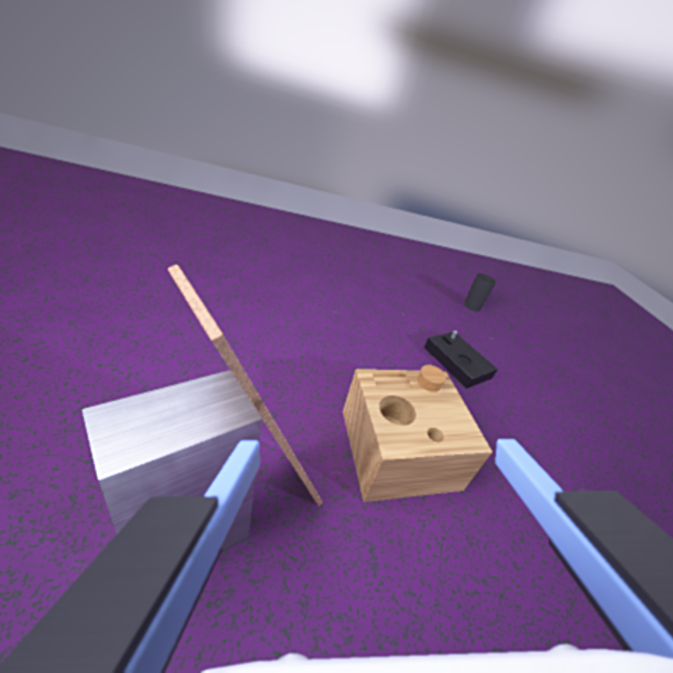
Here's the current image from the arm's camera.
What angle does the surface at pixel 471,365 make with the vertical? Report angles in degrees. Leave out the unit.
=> 85
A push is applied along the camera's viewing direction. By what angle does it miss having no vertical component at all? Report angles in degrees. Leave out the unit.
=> 36
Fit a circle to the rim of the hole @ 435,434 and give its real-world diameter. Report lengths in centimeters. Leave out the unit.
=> 1.7
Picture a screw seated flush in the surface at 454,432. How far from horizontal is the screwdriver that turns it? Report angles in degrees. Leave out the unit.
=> 90
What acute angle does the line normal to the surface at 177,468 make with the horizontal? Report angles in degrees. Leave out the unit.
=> 0
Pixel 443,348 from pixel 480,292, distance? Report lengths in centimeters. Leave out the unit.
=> 21.3
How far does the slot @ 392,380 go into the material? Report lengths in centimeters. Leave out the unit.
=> 0.4
